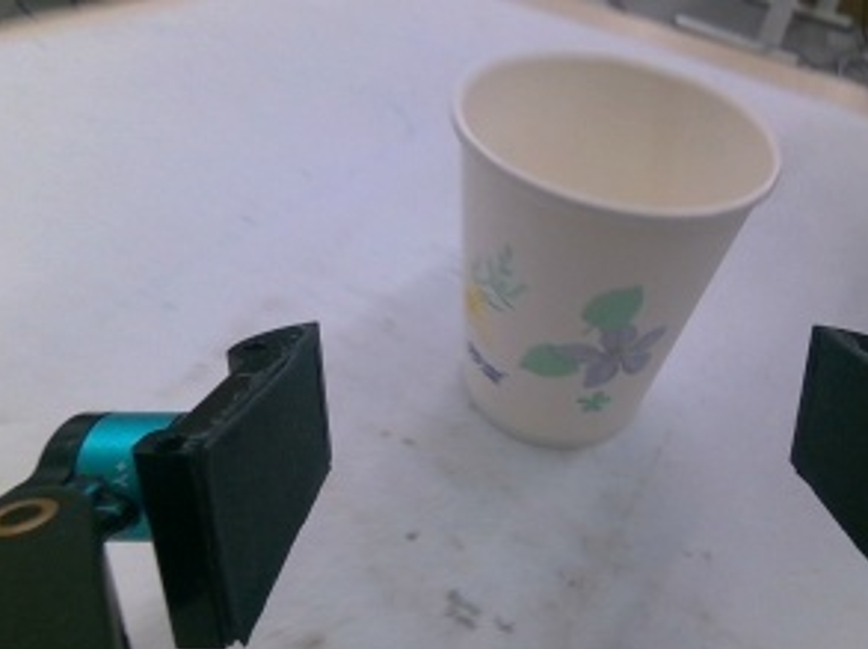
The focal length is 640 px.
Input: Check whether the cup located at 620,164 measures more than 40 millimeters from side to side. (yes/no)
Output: yes
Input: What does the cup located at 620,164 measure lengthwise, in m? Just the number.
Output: 0.092
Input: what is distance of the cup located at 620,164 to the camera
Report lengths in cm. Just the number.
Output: 16.6
